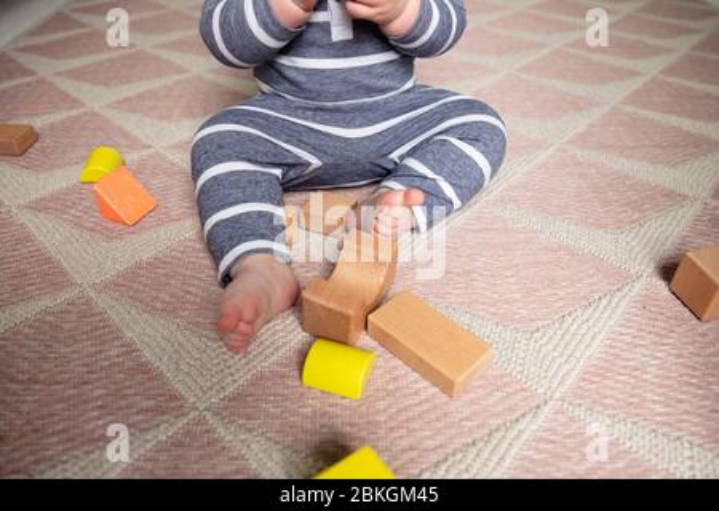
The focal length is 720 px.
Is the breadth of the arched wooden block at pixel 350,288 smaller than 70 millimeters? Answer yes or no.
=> Yes
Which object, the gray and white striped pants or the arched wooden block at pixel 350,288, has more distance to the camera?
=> The gray and white striped pants
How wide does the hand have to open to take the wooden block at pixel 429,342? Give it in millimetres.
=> 42 millimeters
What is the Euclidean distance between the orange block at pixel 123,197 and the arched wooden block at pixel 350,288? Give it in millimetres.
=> 250 millimeters
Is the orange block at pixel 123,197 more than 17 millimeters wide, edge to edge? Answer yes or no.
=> Yes
